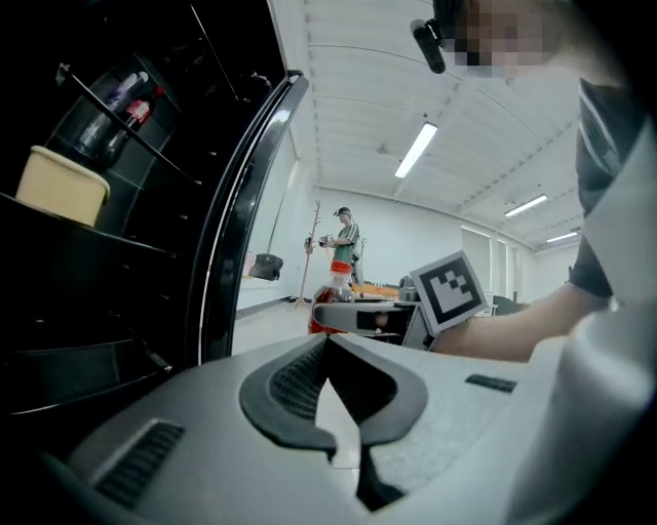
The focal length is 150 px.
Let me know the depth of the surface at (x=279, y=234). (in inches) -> 92.5 inches
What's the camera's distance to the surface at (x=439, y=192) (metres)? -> 3.089 metres
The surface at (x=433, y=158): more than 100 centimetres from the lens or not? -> yes
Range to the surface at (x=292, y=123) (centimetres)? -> 177.9 centimetres
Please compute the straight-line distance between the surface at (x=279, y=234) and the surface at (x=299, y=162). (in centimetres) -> 144.0 centimetres
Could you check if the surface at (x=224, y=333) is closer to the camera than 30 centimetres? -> yes
